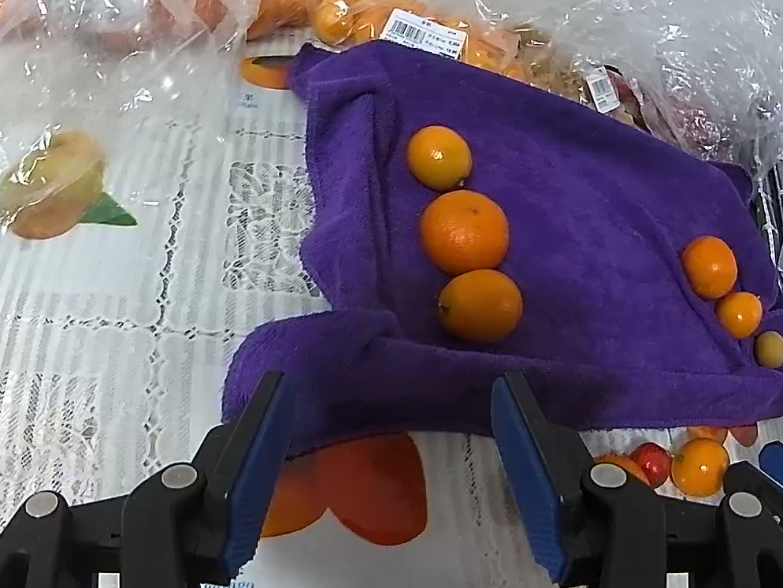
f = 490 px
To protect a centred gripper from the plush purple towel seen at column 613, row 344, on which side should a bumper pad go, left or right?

Right.

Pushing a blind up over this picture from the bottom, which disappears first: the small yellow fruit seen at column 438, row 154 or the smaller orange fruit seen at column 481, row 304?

The smaller orange fruit.

